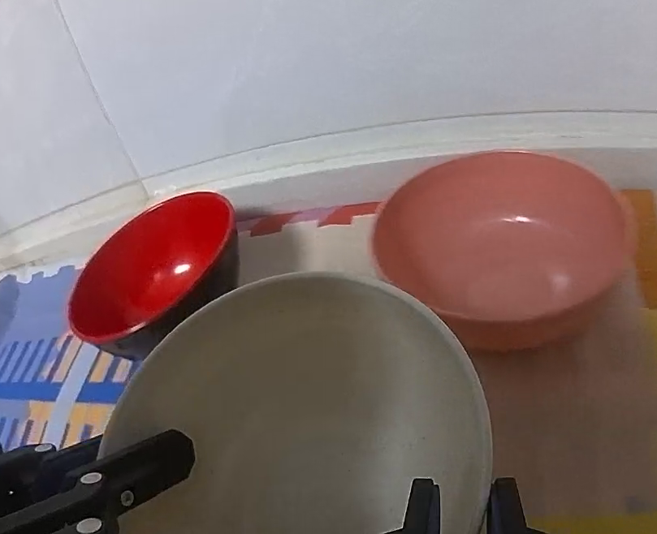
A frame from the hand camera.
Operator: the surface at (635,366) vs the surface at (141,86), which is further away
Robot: surface at (141,86)
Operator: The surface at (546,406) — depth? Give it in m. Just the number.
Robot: 0.206
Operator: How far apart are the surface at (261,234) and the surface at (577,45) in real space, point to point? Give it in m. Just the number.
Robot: 0.242
